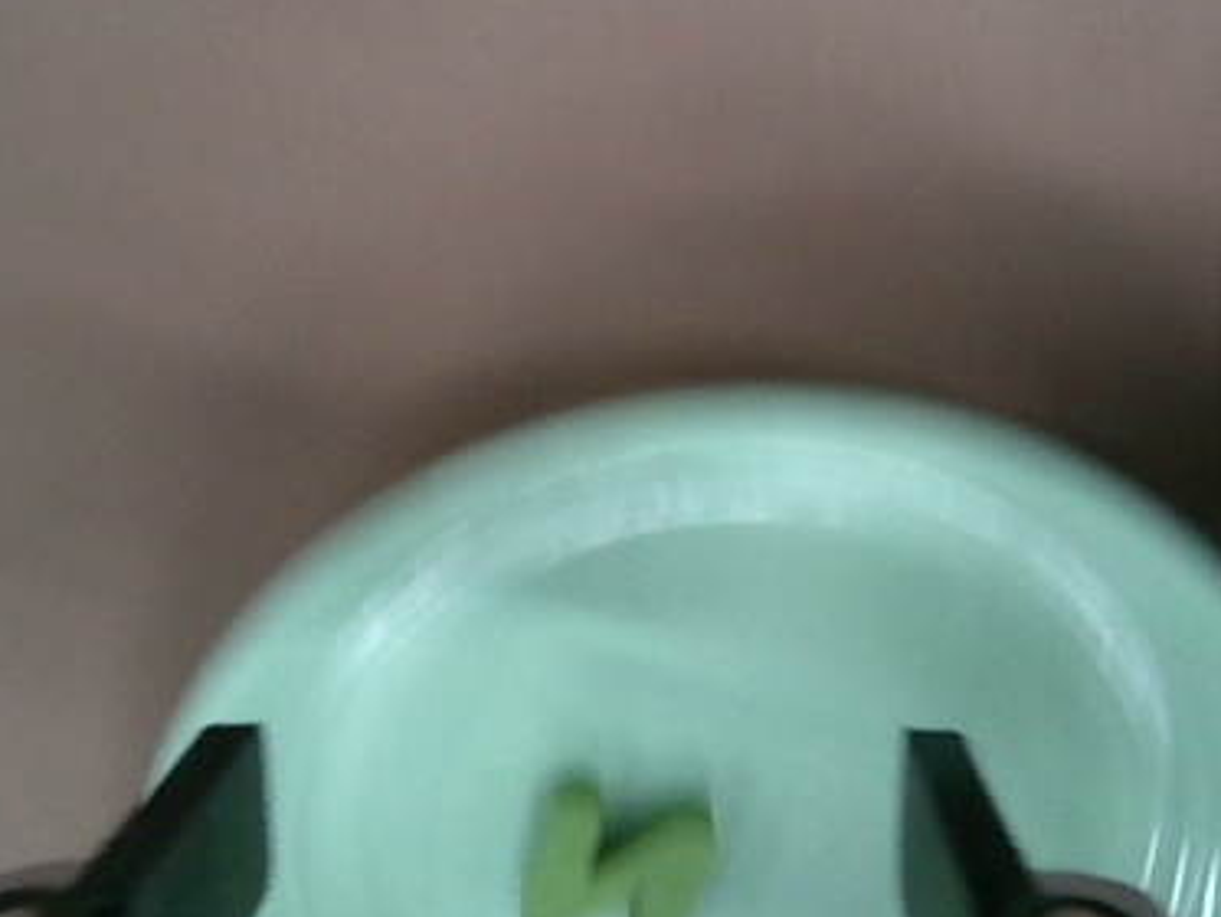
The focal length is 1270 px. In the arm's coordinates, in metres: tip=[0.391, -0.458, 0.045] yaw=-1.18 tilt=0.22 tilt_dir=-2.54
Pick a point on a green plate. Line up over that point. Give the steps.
Green plate: pixel (705, 594)
Spot straight below the gripper: (584, 629)
Error right in the picture ≈ 0.020 m
Error up in the picture ≈ 0.006 m
Picture right, in the arm's axes = (cos(yaw), sin(yaw)) = (cos(-1.18), sin(-1.18)) = (0.381, -0.925)
Picture up, in the arm's axes = (-sin(yaw), cos(yaw)) = (0.925, 0.381)
Move = error right × picture right + error up × picture up = 0.020 × (0.381, -0.925) + 0.006 × (0.925, 0.381) = (0.013, -0.016) m
Goal = tip + move = (0.391, -0.458) + (0.013, -0.016) = (0.404, -0.474) m
Length of the move = √(0.013² + (-0.016)²) = 0.021 m
Lined up to begin with (within 0.02 m)? 0.021 ≥ 0.02, so no
